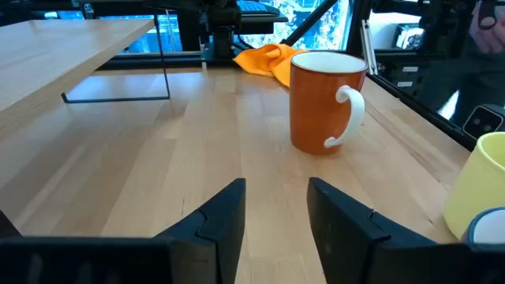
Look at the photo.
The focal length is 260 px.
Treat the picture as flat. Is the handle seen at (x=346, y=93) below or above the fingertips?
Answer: above
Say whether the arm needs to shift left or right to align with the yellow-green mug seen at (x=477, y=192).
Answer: right
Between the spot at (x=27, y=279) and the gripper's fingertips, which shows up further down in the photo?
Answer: the spot at (x=27, y=279)
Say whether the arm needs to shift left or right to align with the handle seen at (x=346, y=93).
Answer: right
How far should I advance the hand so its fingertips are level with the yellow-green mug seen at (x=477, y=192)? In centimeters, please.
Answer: 8.4
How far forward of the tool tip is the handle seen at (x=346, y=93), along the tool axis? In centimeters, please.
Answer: 18.5
